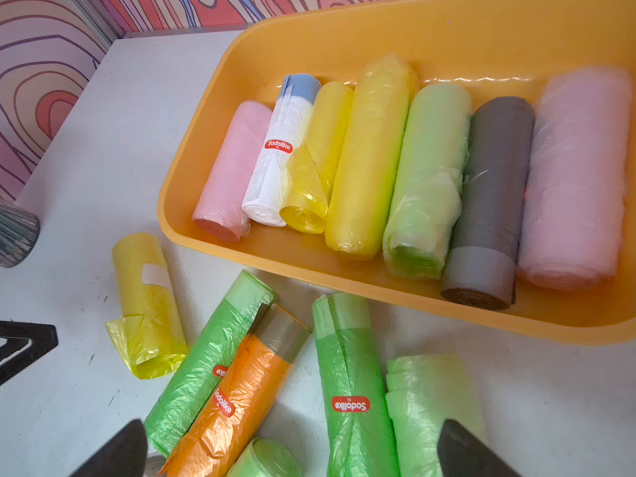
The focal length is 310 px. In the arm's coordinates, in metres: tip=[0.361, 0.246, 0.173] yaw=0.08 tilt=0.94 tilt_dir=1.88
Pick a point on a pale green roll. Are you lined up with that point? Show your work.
Pale green roll: pixel (425, 203)
Spot straight below the gripper: (348, 428)
Gap right in the image ≈ 0.068 m
Gap up in the image ≈ 0.133 m
Image right, in the arm's axes = (cos(yaw), sin(yaw)) = (cos(0.08), sin(0.08)) = (0.997, 0.080)
Image up, in the arm's axes = (-sin(yaw), cos(yaw)) = (-0.080, 0.997)
Move = gap right · image right + gap up · image up = 0.068 · (0.997, 0.080) + 0.133 · (-0.080, 0.997) = (0.057, 0.138) m
Goal = tip + move = (0.361, 0.246) + (0.057, 0.138) = (0.418, 0.384) m
Length of the move = √(0.057² + 0.138²) = 0.149 m
Lined up (within 0.02 m)? 0.149 ≥ 0.02, so no
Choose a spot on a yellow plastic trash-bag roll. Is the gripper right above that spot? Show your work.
Yellow plastic trash-bag roll: pixel (147, 334)
Spot straight below the gripper: (348, 428)
Gap right in the image ≈ -0.171 m
Gap up in the image ≈ 0.068 m
Image right, in the arm's axes = (cos(yaw), sin(yaw)) = (cos(0.08), sin(0.08)) = (0.997, 0.080)
Image up, in the arm's axes = (-sin(yaw), cos(yaw)) = (-0.080, 0.997)
Move = gap right · image right + gap up · image up = -0.171 · (0.997, 0.080) + 0.068 · (-0.080, 0.997) = (-0.176, 0.054) m
Goal = tip + move = (0.361, 0.246) + (-0.176, 0.054) = (0.185, 0.300) m
Length of the move = √((-0.176)² + 0.054²) = 0.184 m
Lined up (within 0.02 m)? 0.184 ≥ 0.02, so no
